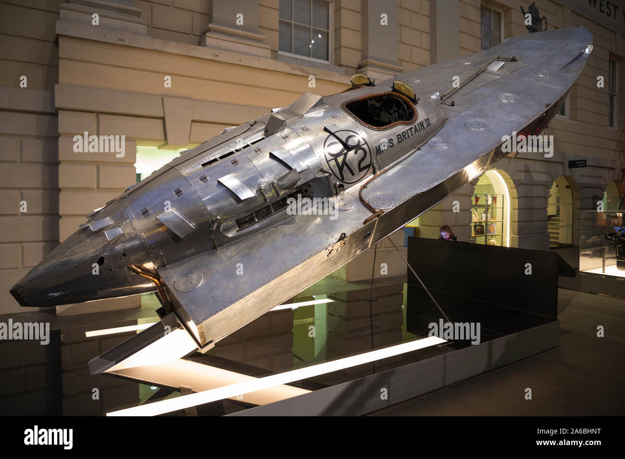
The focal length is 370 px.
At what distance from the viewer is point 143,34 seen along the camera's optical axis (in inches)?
261

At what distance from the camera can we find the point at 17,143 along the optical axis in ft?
20.5

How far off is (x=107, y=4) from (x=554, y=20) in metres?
14.8

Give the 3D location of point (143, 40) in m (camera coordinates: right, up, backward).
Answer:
(-2.95, 3.29, -6.47)

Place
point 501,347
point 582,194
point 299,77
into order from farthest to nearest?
point 582,194 → point 299,77 → point 501,347

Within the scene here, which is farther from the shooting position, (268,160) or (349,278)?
(349,278)

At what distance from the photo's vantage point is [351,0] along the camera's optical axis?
365 inches

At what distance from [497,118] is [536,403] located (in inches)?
124

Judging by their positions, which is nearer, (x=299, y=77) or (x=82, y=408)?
(x=82, y=408)

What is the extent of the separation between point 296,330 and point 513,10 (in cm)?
1373

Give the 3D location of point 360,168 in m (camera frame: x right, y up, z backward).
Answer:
(0.49, 0.61, -3.75)

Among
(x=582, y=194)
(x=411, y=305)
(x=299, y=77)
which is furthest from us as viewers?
(x=582, y=194)

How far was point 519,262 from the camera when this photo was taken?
516cm

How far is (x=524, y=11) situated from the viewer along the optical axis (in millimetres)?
12734

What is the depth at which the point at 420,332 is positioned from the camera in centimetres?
444

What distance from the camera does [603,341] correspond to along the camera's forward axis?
5070mm

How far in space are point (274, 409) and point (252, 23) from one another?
753cm

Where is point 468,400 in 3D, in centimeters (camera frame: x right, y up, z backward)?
(147, -161, -350)

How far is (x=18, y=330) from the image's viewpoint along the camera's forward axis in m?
5.36

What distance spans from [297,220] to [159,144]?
4.79 m

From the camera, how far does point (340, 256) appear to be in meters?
3.42

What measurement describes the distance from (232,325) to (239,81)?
19.3ft

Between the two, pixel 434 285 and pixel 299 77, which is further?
pixel 299 77
